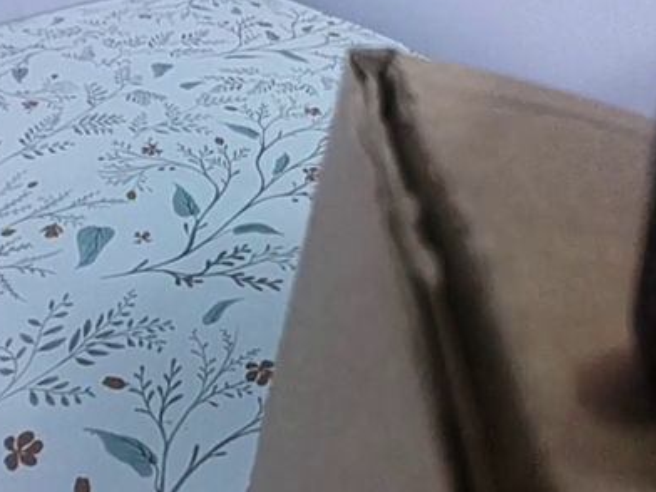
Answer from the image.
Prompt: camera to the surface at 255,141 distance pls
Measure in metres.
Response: Relative to the camera, the surface at 255,141 sits at a depth of 0.384 m.

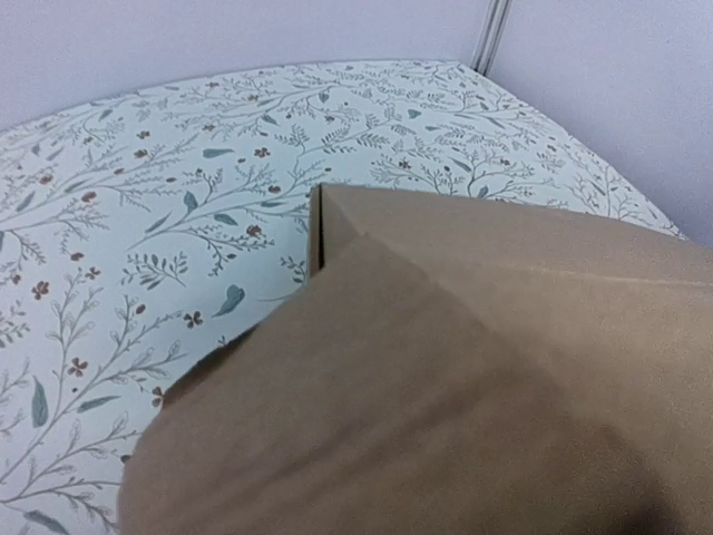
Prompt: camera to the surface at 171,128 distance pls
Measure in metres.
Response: Relative to the camera, the surface at 171,128 sits at a depth of 0.370 m.

